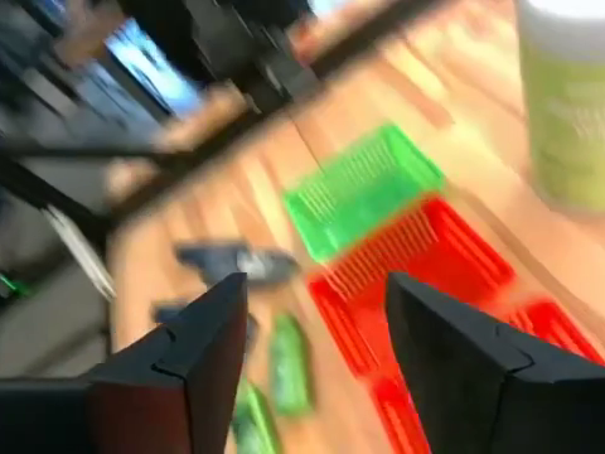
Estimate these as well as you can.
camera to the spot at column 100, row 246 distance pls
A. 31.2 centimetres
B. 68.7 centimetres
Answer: B
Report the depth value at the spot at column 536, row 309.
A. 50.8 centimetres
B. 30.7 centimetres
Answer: B
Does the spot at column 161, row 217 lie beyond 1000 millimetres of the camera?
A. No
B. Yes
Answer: A
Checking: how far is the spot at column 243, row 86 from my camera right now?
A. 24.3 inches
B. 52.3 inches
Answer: A
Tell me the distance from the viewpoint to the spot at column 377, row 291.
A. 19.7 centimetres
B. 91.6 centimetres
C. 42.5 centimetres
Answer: C
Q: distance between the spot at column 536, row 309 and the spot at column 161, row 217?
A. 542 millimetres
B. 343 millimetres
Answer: A
